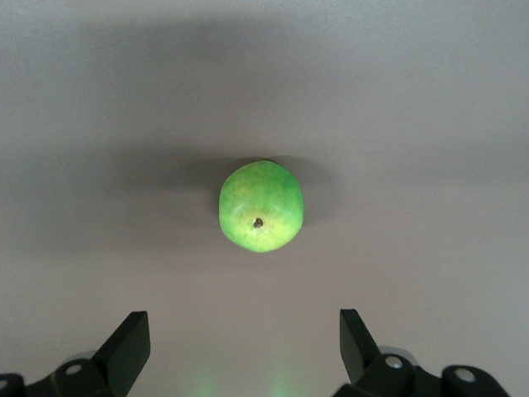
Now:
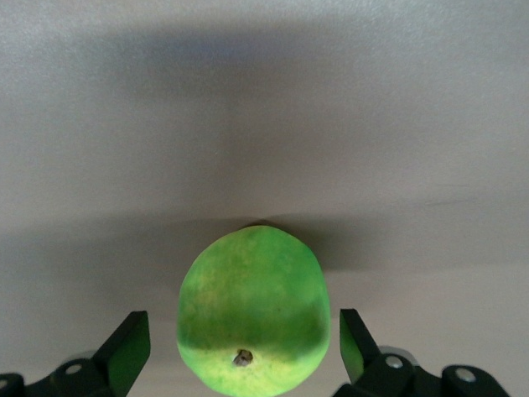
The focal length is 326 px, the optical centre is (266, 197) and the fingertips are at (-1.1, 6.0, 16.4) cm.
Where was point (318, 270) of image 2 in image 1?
[297, 186]
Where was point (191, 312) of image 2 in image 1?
[231, 198]
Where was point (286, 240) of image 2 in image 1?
[280, 167]
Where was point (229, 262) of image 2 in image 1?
[251, 174]
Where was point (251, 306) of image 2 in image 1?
[264, 193]
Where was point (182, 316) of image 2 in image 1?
[225, 202]
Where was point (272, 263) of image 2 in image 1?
[274, 176]
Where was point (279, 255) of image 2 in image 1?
[277, 173]
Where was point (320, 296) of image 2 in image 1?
[299, 196]
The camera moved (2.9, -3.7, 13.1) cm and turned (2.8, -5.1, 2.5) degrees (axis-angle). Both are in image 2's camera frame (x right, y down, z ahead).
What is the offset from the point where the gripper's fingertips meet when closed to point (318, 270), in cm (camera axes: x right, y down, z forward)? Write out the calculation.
Match in image 1: (297, 186)
Lens distortion: small
Without the rotation = (297, 186) rotated by (-2.8, 5.1, -2.5) degrees = (326, 200)
Disparity in y = 200 - 270 = -70 px
Pixels from centre = 200 - 197 = 3 px
Depth = (focal length × move down - pixels from centre × move ahead) / disparity = (326 × (-3.7) - 3 × 13.1) / (-70) = (-1206.2 - 39.3) / (-70) = -1245.5 / (-70) = 17.8 cm
Right of the camera = (x - centre x) × depth / focal length = (318 - 266) × 17.8 / 326 = 2.8 cm
Down from the camera = (y - centre y) × depth / focal length = (270 - 197) × 17.8 / 326 = 4.0 cm
From the fingertips = (right, down, depth) - fingertips = (2.8, 4.0, 17.8) - (-1.1, 6.0, 16.4) = (3.9, -2.0, 1.4) cm
If I closed now, would that point be between the fingertips? no
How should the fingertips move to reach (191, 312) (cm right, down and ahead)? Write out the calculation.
Match in image 1: (231, 198)
Lens distortion: small
Without the rotation = (231, 198) rotated by (-2.8, 5.1, -2.5) degrees = (261, 215)
Disparity in y = 215 - 312 = -97 px
Pixels from centre = 215 - 197 = 18 px
Depth = (focal length × move down - pixels from centre × move ahead) / disparity = (326 × (-3.7) - 18 × 13.1) / (-97) = (-1206.2 - 235.8) / (-97) = -1442 / (-97) = 14.9 cm
Right of the camera = (x - centre x) × depth / focal length = (191 - 266) × 14.9 / 326 = -3.4 cm
Down from the camera = (y - centre y) × depth / focal length = (312 - 197) × 14.9 / 326 = 5.3 cm
From the fingertips = (right, down, depth) - fingertips = (-3.4, 5.3, 14.9) - (-1.1, 6.0, 16.4) = (-2.3, -0.7, -1.5) cm
If I closed now, would that point be between the fingertips? maybe
